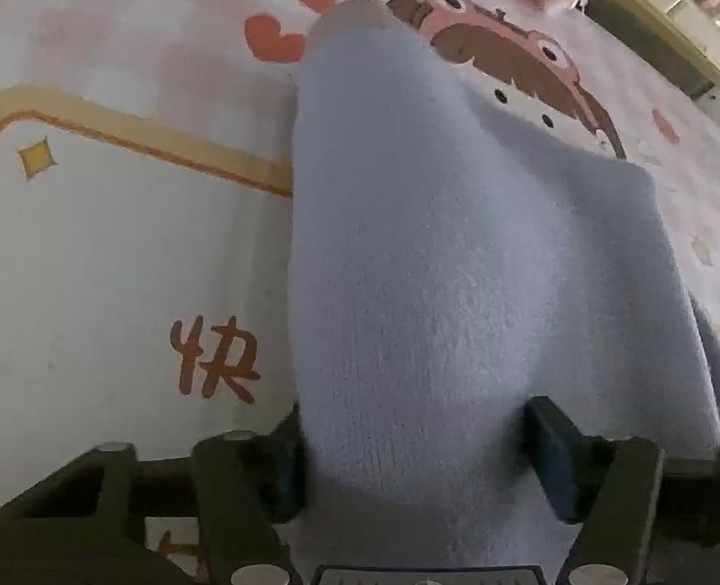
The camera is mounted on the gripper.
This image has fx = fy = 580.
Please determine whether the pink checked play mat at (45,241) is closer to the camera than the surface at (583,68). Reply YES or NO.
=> YES
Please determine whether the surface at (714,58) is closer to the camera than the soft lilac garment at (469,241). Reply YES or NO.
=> NO
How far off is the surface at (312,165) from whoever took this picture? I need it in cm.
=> Approximately 16.0cm
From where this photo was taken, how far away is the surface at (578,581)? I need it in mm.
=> Approximately 59mm
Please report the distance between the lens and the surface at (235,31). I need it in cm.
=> Approximately 23.4cm
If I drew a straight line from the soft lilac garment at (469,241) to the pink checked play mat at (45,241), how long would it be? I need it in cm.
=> Approximately 12.6cm
